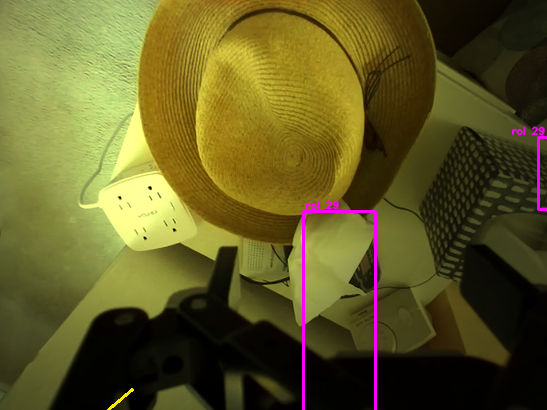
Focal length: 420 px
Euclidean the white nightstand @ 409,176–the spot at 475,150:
9.8 cm.
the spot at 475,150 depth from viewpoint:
39.9 cm.
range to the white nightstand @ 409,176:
48.9 cm.
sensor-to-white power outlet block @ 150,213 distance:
51.8 cm.
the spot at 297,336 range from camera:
57.7 cm.
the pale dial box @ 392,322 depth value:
54.1 cm.
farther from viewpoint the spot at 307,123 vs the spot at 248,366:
The spot at 307,123.
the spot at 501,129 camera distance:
44.3 cm.
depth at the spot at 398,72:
40.9 cm.
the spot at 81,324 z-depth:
46.8 cm.
